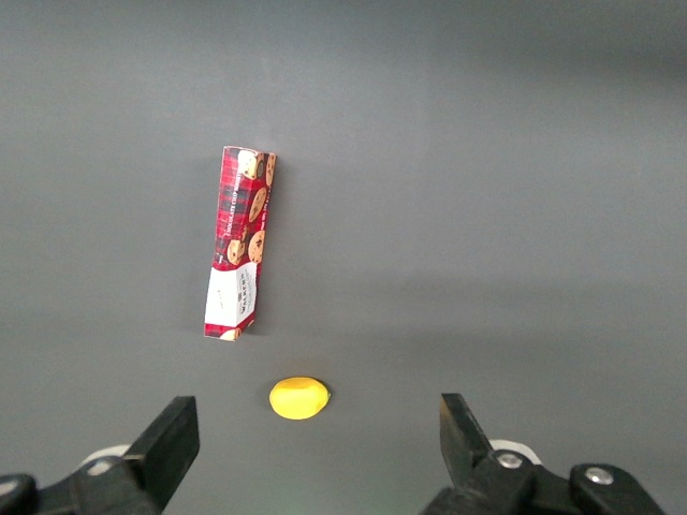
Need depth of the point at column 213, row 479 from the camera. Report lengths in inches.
25 in
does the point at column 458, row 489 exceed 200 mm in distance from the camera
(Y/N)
N
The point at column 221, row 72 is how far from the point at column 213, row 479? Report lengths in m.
0.59 m
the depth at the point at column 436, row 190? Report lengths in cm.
55 cm
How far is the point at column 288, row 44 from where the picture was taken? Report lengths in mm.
508 mm
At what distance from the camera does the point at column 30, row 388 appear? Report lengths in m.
0.60 m
